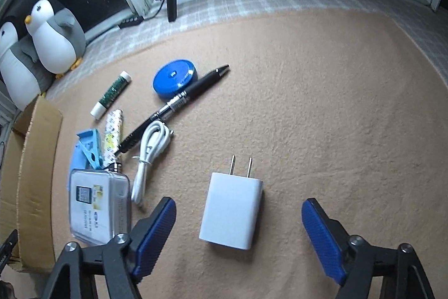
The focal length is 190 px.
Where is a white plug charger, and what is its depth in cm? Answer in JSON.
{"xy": [232, 209], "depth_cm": 11.9}
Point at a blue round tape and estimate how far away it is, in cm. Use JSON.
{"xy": [174, 79], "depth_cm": 18.5}
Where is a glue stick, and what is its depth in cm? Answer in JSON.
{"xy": [110, 95], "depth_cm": 20.0}
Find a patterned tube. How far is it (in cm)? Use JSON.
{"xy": [113, 131], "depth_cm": 17.7}
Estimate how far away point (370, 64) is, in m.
0.18
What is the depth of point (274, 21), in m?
0.22
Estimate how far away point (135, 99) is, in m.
0.20
